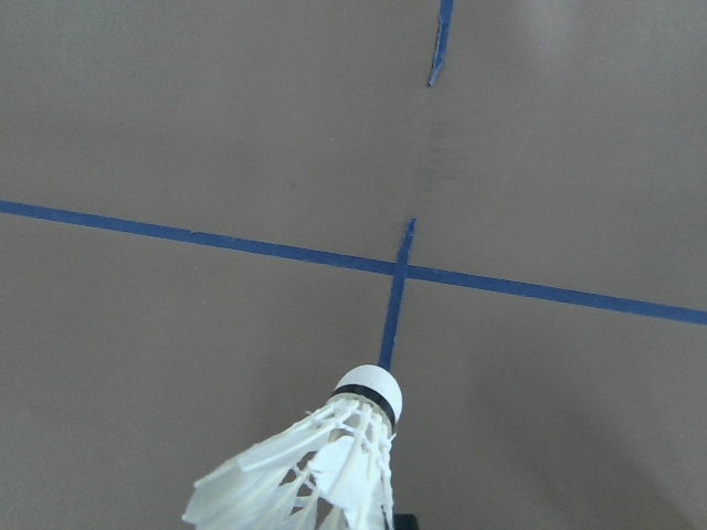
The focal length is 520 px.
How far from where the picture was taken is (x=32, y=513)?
39.9 cm

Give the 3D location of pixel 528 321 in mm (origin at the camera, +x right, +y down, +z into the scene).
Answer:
(129, 35, 380)

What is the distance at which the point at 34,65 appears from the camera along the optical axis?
436mm

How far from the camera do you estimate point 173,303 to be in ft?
1.33

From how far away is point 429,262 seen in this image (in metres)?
0.39

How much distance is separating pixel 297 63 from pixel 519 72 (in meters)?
0.17

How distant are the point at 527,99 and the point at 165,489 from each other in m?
0.40

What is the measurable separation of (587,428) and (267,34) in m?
0.39

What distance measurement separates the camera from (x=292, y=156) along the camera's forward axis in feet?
1.34

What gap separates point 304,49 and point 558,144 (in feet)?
0.69

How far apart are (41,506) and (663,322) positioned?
1.593 feet

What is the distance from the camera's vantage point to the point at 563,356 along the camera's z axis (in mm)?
376

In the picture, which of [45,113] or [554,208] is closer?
[554,208]

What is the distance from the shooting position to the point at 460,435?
0.38m

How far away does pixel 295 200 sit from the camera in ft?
1.33

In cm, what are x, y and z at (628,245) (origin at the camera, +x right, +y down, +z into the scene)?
(20.1, -2.1, 37.9)

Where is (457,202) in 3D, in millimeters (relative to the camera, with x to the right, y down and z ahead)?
(79, -54, 393)

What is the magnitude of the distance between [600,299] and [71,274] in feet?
1.33

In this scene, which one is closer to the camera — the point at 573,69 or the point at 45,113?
the point at 573,69

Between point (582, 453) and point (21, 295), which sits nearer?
point (582, 453)

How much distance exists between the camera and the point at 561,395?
0.37m
